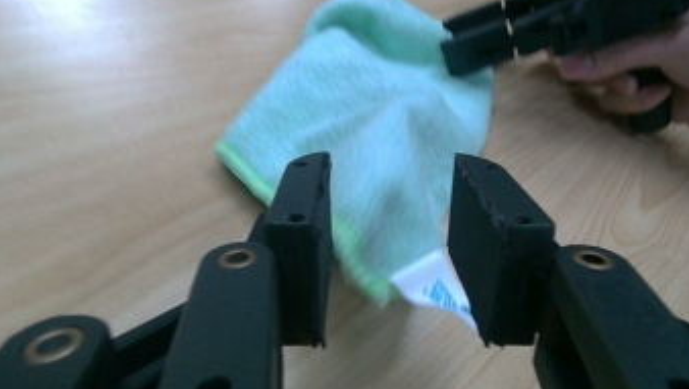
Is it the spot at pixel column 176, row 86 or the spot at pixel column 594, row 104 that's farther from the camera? the spot at pixel column 594, row 104
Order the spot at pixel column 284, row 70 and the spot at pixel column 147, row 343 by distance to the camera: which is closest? the spot at pixel column 147, row 343
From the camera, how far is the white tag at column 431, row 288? 16.4 centimeters
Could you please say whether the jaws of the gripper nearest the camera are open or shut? They are open.
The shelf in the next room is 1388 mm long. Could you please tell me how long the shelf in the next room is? 1388 mm
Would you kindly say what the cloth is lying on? The cloth is on a table with a wood-grain surface.
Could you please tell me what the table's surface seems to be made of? It seems to be made of wood, or something with a wood-grain finish.
